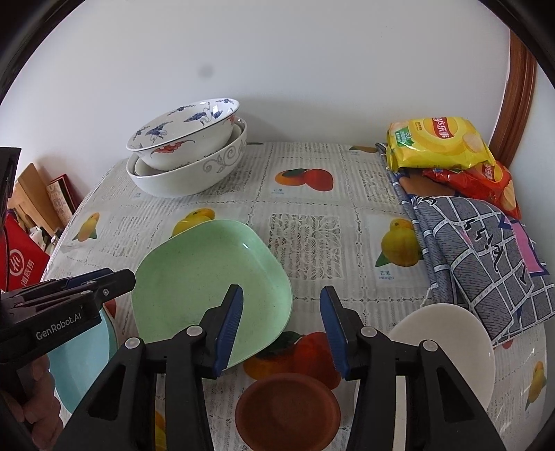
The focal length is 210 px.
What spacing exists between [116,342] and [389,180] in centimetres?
40.4

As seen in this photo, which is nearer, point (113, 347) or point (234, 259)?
point (113, 347)

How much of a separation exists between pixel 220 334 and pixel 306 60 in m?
0.392

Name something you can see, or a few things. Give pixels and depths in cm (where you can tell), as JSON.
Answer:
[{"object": "checked cloth", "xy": [478, 249]}, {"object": "red bag", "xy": [17, 267]}, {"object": "small brown bowl", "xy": [288, 409], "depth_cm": 11.9}, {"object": "white bowl", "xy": [447, 343], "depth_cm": 12.0}, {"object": "blue square plate", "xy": [83, 357]}, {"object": "green square plate", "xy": [207, 284], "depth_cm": 20.3}]

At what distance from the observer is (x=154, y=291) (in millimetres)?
189

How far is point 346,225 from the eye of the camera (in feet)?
0.789

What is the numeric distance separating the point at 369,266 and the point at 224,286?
0.149 m

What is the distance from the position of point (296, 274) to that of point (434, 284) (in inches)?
5.84

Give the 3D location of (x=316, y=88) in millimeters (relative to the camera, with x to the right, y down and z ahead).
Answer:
(61, -259, 306)

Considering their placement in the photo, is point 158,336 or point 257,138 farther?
point 257,138

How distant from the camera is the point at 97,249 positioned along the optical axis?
23.5cm

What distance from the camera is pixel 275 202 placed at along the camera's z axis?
0.879 feet

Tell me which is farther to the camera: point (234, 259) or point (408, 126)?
point (408, 126)

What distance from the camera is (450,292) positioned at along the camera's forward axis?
0.506 ft

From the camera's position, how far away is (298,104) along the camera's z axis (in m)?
0.331

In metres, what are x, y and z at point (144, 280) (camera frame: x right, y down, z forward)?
(-0.141, 0.045, 0.183)

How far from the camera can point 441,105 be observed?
0.911 feet

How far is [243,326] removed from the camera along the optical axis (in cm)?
17.6
